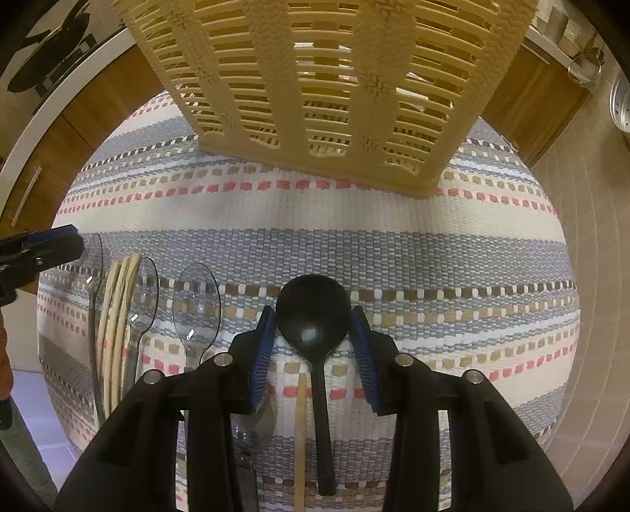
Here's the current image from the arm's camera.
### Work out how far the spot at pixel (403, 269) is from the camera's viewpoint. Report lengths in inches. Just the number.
5.3

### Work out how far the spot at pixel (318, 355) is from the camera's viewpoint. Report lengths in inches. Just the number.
4.4

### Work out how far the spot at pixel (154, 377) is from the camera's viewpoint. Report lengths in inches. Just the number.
2.4

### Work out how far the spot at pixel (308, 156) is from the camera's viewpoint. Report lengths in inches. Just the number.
5.5

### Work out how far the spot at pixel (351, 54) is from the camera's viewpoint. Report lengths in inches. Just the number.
2.6

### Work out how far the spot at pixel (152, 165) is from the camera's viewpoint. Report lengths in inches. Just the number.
6.7

